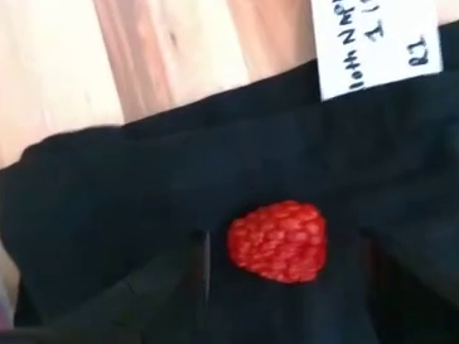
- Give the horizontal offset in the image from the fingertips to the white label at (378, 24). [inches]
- Right 1.1 inches
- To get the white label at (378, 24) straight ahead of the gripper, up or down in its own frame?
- Up
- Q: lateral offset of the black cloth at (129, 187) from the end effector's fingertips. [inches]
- Left 1.7 inches
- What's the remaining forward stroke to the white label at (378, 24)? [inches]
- 1.4 inches
